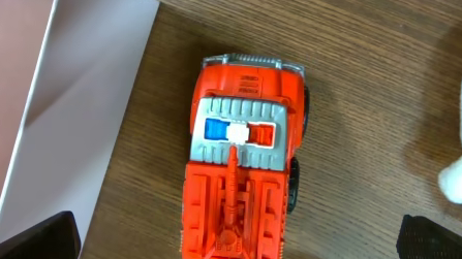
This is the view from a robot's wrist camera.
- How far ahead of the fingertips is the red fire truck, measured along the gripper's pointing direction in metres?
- Approximately 0.047 m.
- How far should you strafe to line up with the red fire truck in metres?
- 0.003 m to the left.
